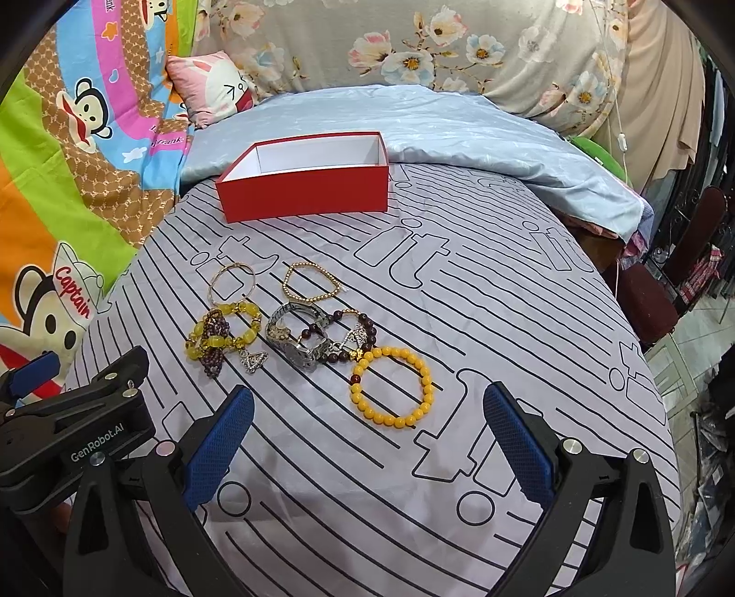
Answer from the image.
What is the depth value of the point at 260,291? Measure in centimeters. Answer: 27.1 cm
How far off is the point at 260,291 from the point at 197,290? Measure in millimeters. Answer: 79 mm
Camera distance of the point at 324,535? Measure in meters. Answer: 0.134 m
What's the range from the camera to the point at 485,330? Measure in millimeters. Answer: 237 mm
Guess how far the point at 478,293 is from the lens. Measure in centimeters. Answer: 26.6 cm
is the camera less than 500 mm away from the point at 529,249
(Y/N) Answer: Y
